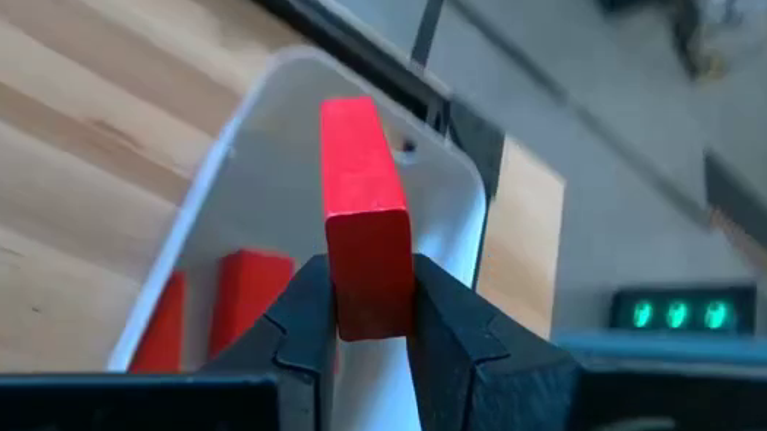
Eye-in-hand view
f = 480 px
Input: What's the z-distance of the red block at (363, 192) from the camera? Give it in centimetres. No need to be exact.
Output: 9 centimeters
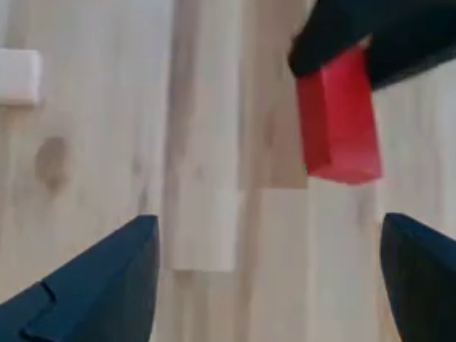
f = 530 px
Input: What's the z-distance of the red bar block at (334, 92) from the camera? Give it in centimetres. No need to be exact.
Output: 20 centimeters
